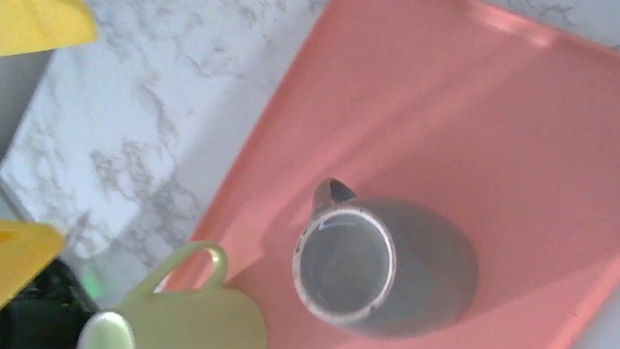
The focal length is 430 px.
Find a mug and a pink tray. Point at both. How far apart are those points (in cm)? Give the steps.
Mug: at (384, 268), depth ~ 18.2 cm
Pink tray: at (429, 96), depth ~ 29.1 cm
Gap across the image ~ 11.4 cm
Depth gap = 29.1 - 18.2 = 10.9 cm
Straight-line distance = sqrt(gap across the image**2 + depth gap**2) = sqrt(11.4**2 + 10.9**2) = 15.8 cm
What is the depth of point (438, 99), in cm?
28.8
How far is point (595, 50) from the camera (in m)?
0.242
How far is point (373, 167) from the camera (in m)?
0.304
